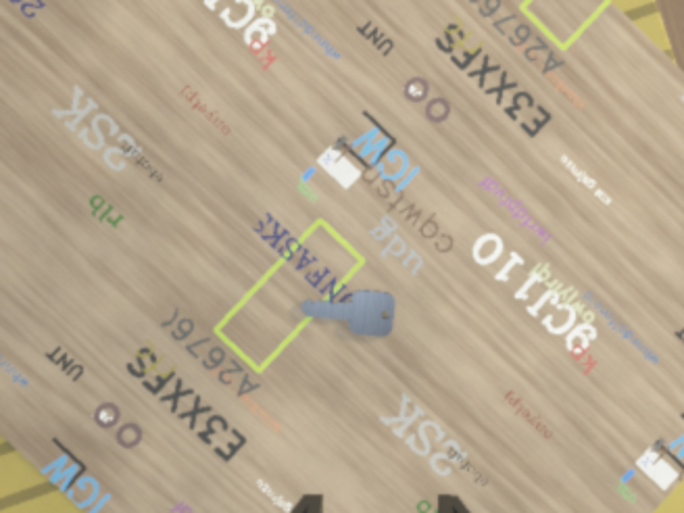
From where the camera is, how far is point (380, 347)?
41.2 cm

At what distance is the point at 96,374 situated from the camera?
412 millimetres

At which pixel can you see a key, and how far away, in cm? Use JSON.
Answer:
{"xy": [357, 311], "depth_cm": 40.8}

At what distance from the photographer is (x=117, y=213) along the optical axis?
40.7 cm

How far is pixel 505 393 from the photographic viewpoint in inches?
16.30

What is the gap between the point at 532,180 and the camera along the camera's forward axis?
0.407m

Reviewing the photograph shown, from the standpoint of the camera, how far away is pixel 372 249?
0.409 meters

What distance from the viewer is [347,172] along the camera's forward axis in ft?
1.334
